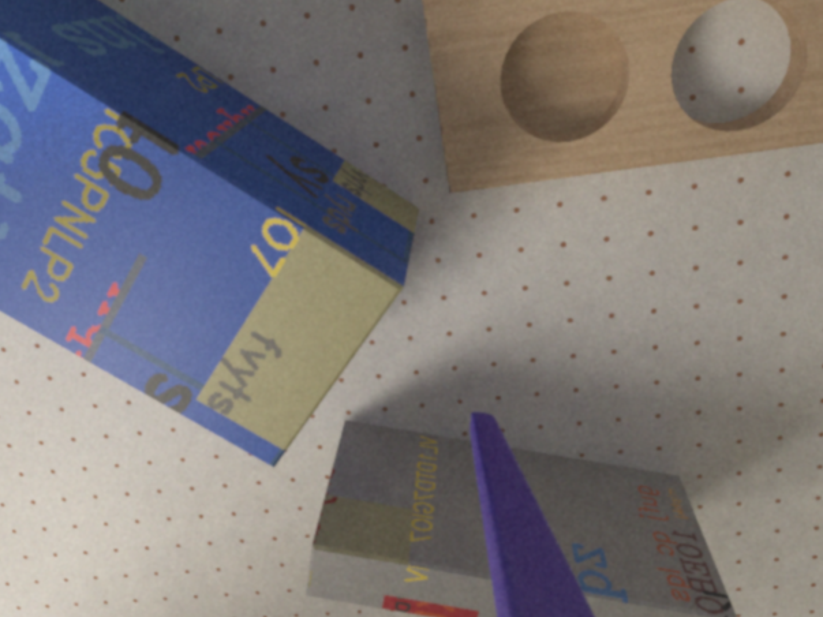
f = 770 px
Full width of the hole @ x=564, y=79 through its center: 2.9cm
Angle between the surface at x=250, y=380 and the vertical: 90°
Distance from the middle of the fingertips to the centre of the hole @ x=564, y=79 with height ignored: 7.6cm
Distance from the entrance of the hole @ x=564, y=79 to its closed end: 0.9cm
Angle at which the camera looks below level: 65°
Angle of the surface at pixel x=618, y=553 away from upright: 0°
